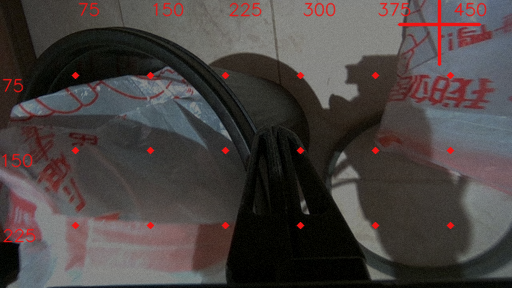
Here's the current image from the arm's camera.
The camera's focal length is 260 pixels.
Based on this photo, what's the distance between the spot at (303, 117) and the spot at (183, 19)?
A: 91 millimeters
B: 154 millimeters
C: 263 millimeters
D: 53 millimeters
C
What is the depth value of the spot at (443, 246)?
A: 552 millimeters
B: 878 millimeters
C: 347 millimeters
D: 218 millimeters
C
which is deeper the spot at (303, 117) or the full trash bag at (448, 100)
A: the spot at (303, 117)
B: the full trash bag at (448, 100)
A
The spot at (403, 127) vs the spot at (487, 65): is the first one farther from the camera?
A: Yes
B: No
A
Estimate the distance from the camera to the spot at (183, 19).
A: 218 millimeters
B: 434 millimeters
B
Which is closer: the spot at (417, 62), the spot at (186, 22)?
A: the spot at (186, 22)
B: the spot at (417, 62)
B
